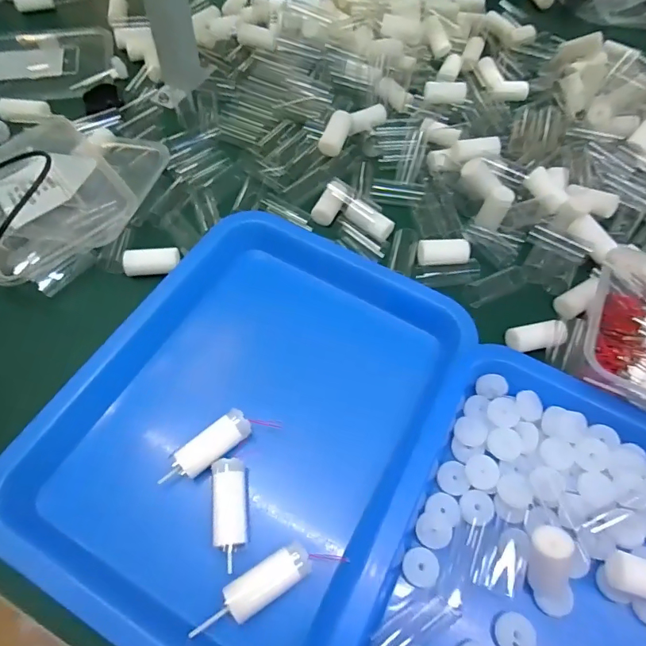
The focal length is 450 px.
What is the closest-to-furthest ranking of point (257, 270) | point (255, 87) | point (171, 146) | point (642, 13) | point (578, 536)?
point (578, 536), point (257, 270), point (171, 146), point (255, 87), point (642, 13)

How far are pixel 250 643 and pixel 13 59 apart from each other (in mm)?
610

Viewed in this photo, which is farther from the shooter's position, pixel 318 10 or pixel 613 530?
pixel 318 10

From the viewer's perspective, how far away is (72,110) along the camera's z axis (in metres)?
0.454

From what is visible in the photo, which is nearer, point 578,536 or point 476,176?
point 578,536

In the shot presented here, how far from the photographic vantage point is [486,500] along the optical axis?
0.286 meters

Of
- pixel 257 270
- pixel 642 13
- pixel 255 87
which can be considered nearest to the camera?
pixel 257 270

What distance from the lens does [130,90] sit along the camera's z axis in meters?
0.470

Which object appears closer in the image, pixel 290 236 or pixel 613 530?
pixel 613 530

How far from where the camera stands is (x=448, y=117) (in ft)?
1.527

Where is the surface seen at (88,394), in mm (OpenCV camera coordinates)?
(-154, 47, 295)

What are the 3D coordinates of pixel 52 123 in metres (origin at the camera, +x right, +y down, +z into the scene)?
(-0.254, -0.187, 0.422)

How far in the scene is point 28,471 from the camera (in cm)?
26.9

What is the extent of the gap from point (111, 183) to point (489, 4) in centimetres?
54.8

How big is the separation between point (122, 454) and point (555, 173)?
0.424 m

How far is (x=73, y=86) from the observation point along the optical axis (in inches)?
18.59

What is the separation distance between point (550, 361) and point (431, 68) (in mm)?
374

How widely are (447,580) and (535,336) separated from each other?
18.1cm

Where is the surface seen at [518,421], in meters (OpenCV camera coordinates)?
(0.133, 0.067, 0.306)

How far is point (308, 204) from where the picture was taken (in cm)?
41.2

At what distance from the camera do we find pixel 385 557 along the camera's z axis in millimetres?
269

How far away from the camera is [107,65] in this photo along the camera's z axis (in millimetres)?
497

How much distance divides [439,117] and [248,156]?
201 mm
